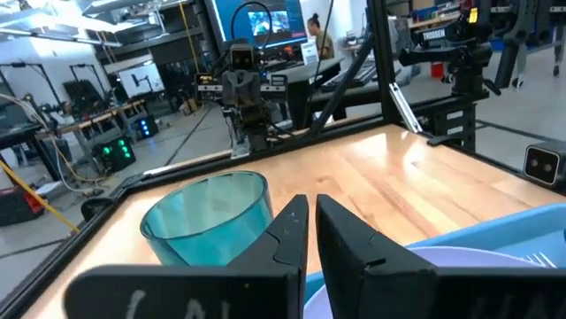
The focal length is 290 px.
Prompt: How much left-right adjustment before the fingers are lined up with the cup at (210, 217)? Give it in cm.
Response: 7.2 cm to the left, roughly.

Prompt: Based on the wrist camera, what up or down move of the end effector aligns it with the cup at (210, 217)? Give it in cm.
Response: That's 6.7 cm down, gripper frame.

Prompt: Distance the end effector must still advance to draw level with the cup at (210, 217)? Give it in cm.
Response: 10.9 cm more.

